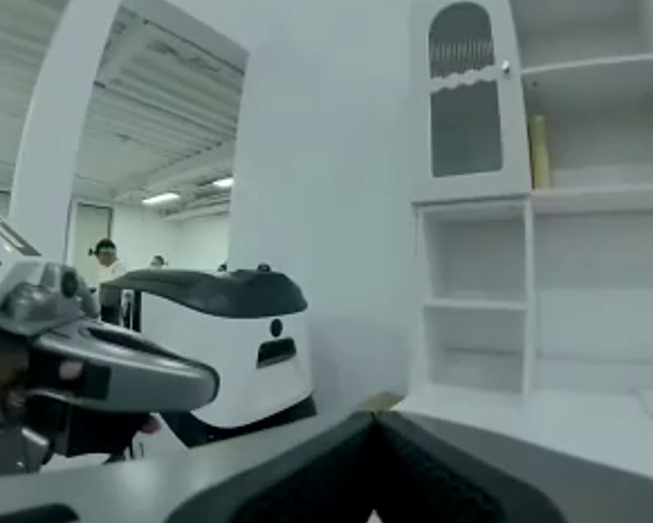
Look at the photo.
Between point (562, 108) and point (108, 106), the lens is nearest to point (562, 108).
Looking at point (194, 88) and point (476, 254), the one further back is point (194, 88).
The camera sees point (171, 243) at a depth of 5.70 m.
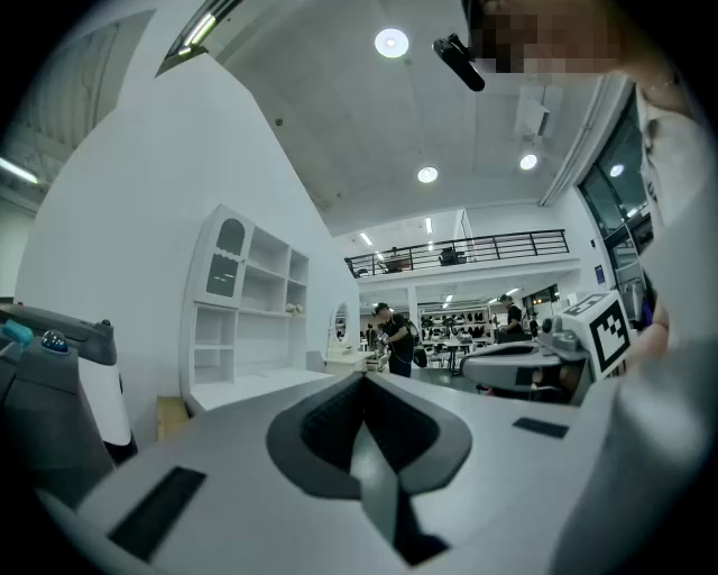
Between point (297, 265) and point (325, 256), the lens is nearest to point (297, 265).
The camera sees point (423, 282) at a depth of 3.93 m.
